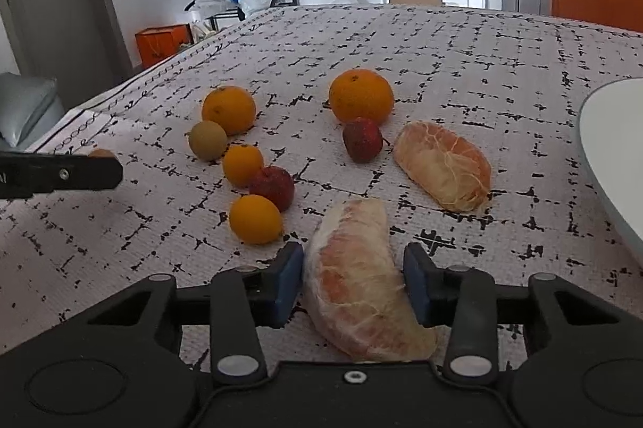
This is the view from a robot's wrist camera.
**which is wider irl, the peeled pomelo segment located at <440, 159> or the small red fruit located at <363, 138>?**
the peeled pomelo segment

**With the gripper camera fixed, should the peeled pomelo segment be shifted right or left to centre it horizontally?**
left

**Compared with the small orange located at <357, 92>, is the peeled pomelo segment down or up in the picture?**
down

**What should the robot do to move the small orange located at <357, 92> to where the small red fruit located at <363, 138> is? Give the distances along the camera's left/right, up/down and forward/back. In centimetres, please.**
right: 0.3 centimeters, down: 3.0 centimeters and back: 2.3 centimeters

